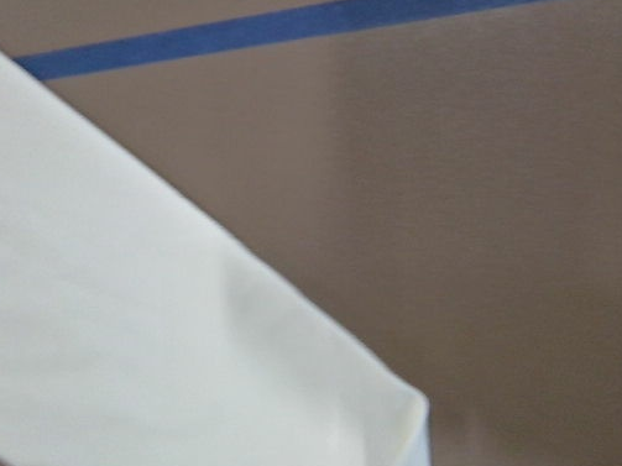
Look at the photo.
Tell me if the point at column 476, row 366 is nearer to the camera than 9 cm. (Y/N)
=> N
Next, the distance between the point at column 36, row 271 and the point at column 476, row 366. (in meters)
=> About 0.162 m
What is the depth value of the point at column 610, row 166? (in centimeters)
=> About 16.0 cm
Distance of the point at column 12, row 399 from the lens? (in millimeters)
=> About 224 mm
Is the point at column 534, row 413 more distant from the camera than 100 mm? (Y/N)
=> Y
